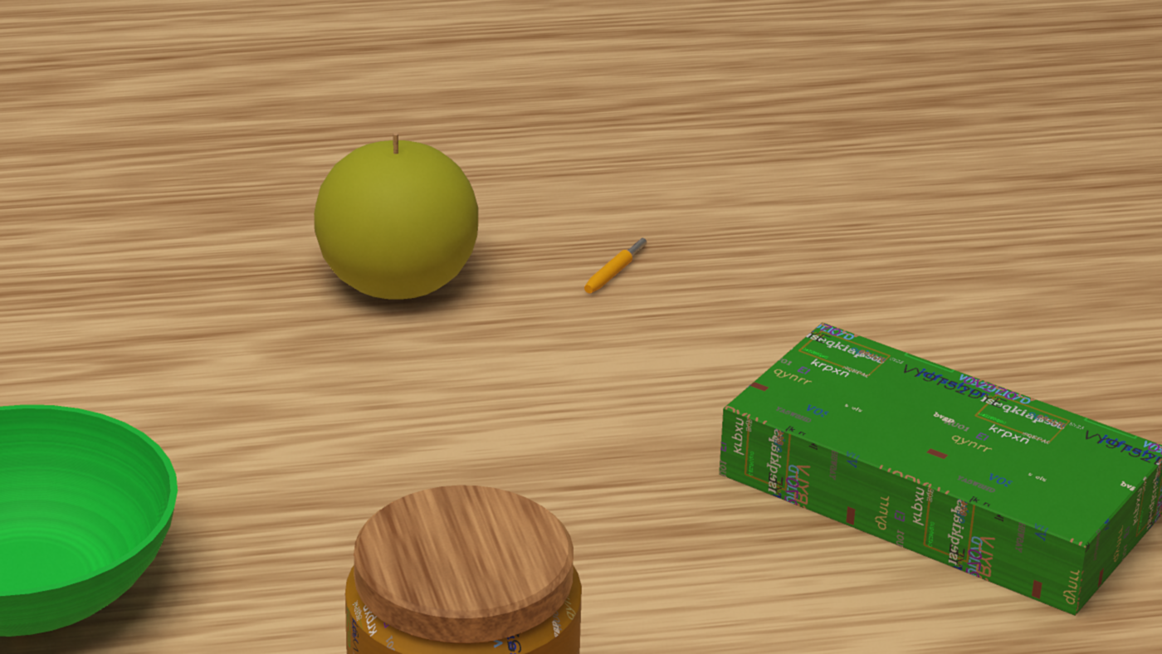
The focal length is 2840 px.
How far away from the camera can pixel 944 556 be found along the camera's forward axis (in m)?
1.20

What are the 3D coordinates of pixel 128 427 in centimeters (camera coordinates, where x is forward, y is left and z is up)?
(119.7, 19.1, -4.2)

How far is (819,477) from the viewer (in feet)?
4.02

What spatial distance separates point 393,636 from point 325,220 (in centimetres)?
36.6

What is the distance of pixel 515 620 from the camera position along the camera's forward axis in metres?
1.02

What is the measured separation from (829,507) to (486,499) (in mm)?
217

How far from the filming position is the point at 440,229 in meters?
1.34

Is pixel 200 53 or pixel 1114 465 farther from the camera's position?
pixel 200 53

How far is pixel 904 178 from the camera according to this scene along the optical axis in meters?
1.49

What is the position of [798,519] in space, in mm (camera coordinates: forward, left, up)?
(1232, -95, -83)

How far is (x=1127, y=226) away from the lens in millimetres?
1455

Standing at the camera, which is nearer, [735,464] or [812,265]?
[735,464]

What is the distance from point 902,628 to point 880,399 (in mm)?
121

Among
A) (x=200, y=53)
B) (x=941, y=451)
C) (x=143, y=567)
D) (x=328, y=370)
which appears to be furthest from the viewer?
(x=200, y=53)

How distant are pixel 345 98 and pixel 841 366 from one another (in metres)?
0.40

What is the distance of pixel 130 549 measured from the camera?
1.18 m

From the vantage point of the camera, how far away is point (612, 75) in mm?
1583
